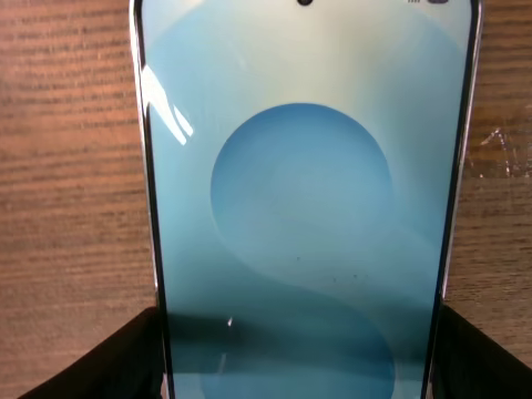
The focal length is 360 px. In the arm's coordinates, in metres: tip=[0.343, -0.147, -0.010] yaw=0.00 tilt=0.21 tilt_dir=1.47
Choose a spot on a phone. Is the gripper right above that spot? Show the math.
Phone: at (305, 93)
Going straight down, the gripper lands at: (294, 327)
Offset right in the picture ≈ 0.001 m
Offset up in the picture ≈ 0.060 m
Picture right, in the arm's axes = (cos(yaw), sin(yaw)) = (cos(0.00), sin(0.00)) = (1.000, 0.000)
Picture up, in the arm's axes = (-sin(yaw), cos(yaw)) = (0.000, 1.000)
Move = offset right · picture right + offset up · picture up = 0.001 · (1.000, 0.000) + 0.060 · (0.000, 1.000) = (0.001, 0.060) m
Goal = tip + move = (0.343, -0.147) + (0.001, 0.060) = (0.344, -0.087) m
Length of the move = √(0.001² + 0.060²) = 0.060 m
Lined up (within 0.02 m)? 0.060 ≥ 0.02, so no
